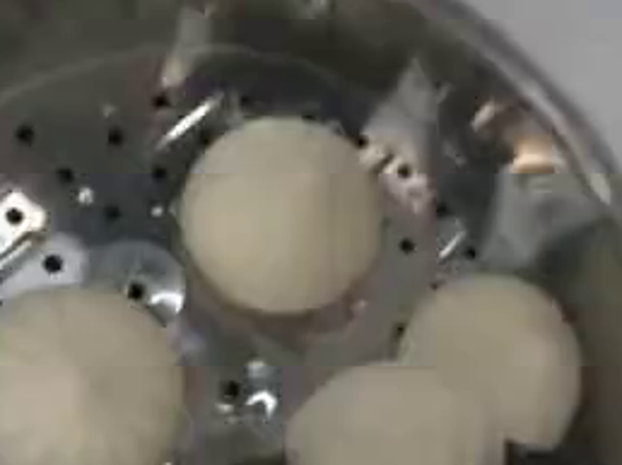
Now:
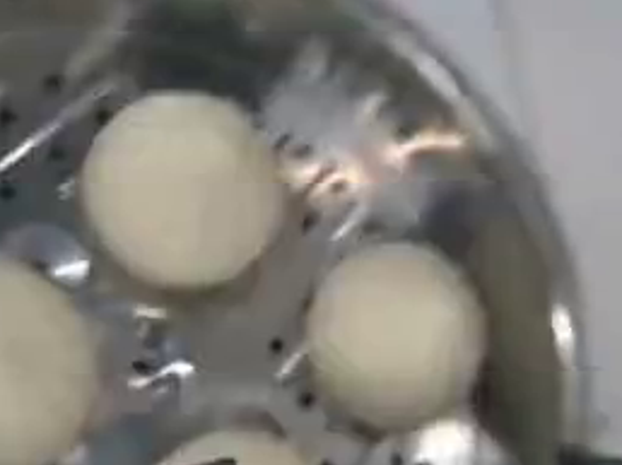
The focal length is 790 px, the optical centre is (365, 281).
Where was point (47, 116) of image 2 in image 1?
[152, 137]
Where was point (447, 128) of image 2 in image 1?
[551, 153]
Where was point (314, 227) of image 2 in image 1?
[414, 250]
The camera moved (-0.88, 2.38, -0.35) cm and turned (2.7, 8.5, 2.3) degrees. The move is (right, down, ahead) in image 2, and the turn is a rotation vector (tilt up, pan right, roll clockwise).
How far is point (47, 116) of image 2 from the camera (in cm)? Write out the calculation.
Same point in image 1: (152, 137)
Lens distortion: small
Without the rotation = (152, 137) rotated by (-2.7, -8.5, -2.3) degrees = (17, 180)
Parallax in y = 180 − 116 = 64 px
Pixels from centre = 180 − 281 = -101 px
Depth = (focal length × move down − pixels from centre × move ahead) ÷ parallax = (790 × 2.38 − (-101) × (-0.35)) ÷ 64 = (1880.2 − 35.35) ÷ 64 = 1844.85 ÷ 64 = 28.8 cm
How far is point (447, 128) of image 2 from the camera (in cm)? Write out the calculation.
Same point in image 1: (551, 153)
Lens distortion: small
Without the rotation = (551, 153) rotated by (-2.7, -8.5, -2.3) degrees = (425, 189)
Parallax in y = 189 − 128 = 61 px
Pixels from centre = 189 − 281 = -92 px
Depth = (focal length × move down − pixels from centre × move ahead) ÷ parallax = (790 × 2.38 − (-92) × (-0.35)) ÷ 61 = (1880.2 − 32.2) ÷ 61 = 1848 ÷ 61 = 30.3 cm
